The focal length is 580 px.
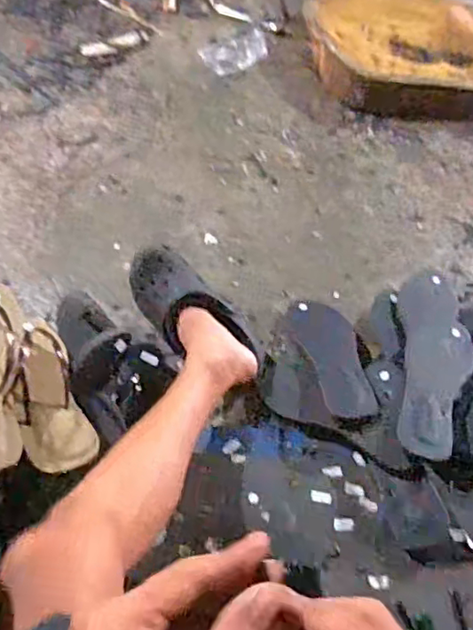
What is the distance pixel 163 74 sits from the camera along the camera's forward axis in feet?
4.312

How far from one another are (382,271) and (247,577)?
2.345 ft

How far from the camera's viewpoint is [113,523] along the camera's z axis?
0.523m

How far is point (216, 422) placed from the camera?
2.615ft

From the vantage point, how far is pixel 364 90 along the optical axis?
1226 mm

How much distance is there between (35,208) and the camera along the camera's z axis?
105.6cm

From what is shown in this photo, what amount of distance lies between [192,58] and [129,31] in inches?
8.28

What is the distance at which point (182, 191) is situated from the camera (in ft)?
3.540

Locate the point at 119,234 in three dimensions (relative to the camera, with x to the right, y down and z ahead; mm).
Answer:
(-203, -140, 1021)

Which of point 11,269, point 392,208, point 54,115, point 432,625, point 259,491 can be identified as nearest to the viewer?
point 432,625

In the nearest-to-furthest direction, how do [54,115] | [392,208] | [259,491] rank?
1. [259,491]
2. [392,208]
3. [54,115]

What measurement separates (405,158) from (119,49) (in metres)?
0.726

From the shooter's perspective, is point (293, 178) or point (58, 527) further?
point (293, 178)

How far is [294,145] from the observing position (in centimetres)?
116.2

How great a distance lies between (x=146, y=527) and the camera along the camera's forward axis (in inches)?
22.09

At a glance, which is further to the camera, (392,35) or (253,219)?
(392,35)

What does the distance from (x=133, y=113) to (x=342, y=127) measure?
43.5 centimetres

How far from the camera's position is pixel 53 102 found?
125.7cm

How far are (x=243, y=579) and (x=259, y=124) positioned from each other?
1.050 meters

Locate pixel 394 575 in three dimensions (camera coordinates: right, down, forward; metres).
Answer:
(0.179, 0.296, 0.658)

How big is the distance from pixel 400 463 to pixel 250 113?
80.9 cm

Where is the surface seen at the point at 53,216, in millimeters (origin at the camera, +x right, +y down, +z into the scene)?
(-322, -175, 1043)

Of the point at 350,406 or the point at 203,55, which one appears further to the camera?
the point at 203,55
